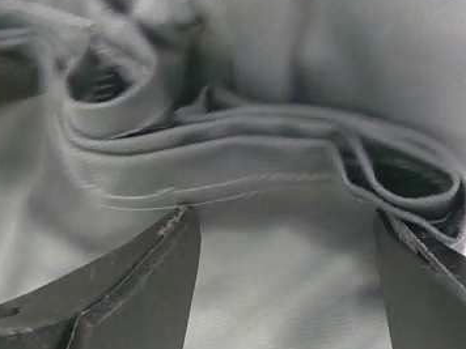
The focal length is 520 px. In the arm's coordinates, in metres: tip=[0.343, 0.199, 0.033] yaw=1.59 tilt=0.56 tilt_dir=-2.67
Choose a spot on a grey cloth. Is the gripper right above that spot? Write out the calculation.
Grey cloth: pixel (266, 24)
Where the gripper would land: (288, 212)
Offset right in the image ≈ -0.005 m
Offset up in the image ≈ 0.055 m
Image right, in the arm's axes = (cos(yaw), sin(yaw)) = (cos(1.59), sin(1.59)) = (-0.019, 1.000)
Image up, in the arm's axes = (-sin(yaw), cos(yaw)) = (-1.000, -0.019)
Move = offset right × image right + offset up × image up = -0.005 × (-0.019, 1.000) + 0.055 × (-1.000, -0.019) = (-0.055, -0.006) m
Goal = tip + move = (0.343, 0.199) + (-0.055, -0.006) = (0.288, 0.193) m
Distance to move = √((-0.055)² + (-0.006)²) = 0.055 m
Lined up (within 0.02 m)? 0.055 ≥ 0.02, so no
